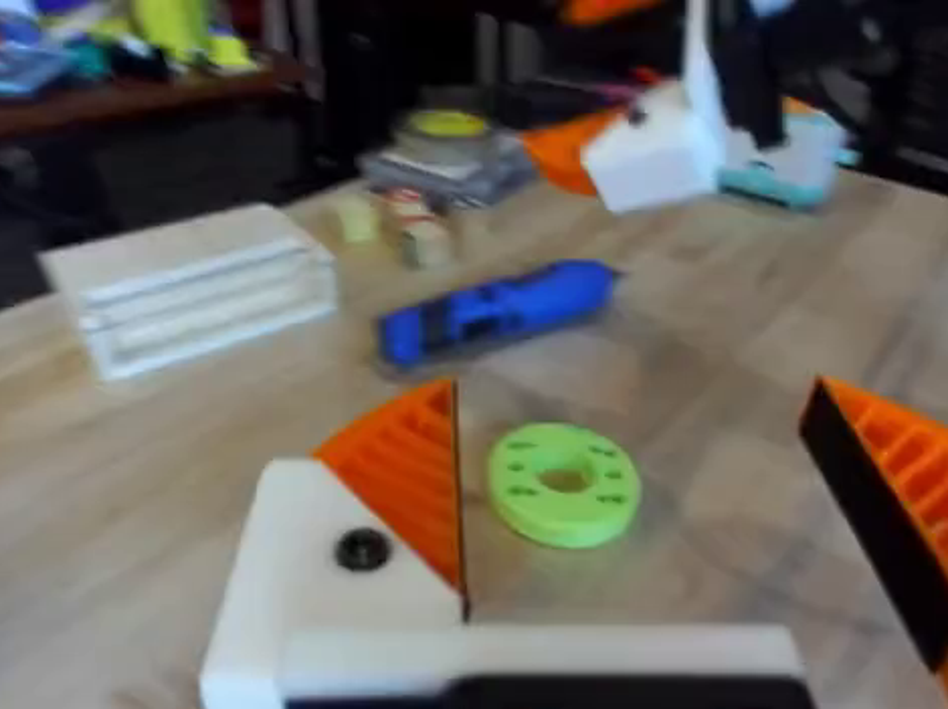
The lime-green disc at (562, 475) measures 88 millimetres across.
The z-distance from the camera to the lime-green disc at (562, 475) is 453 millimetres.
